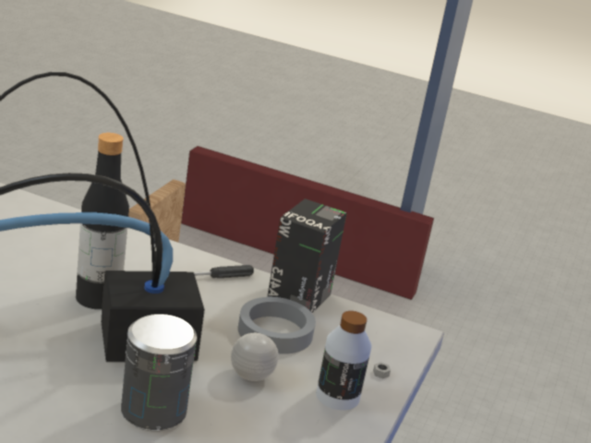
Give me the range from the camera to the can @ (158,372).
1.06 meters.
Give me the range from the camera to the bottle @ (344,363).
1.15 meters.
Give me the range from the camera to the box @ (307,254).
1.32 meters.
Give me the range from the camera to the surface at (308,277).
1.33 meters.
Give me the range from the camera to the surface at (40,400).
1.11 meters.
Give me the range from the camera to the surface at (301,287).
1.34 meters.
